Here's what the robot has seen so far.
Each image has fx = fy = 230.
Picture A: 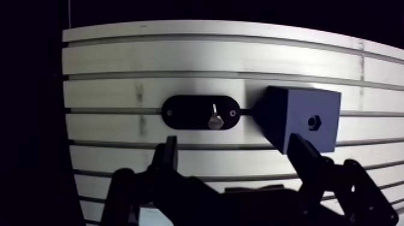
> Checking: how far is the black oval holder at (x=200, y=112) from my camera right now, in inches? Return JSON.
{"value_in": 11.6}
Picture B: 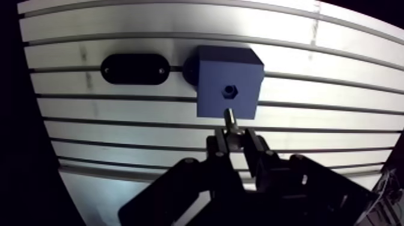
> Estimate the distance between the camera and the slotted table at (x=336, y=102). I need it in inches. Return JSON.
{"value_in": 13.8}
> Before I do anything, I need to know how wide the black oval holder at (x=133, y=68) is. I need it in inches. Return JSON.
{"value_in": 1.7}
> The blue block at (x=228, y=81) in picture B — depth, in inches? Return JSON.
{"value_in": 10.4}
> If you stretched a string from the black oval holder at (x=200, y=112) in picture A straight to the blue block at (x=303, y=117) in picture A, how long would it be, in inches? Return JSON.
{"value_in": 5.0}
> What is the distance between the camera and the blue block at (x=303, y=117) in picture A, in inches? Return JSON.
{"value_in": 9.4}
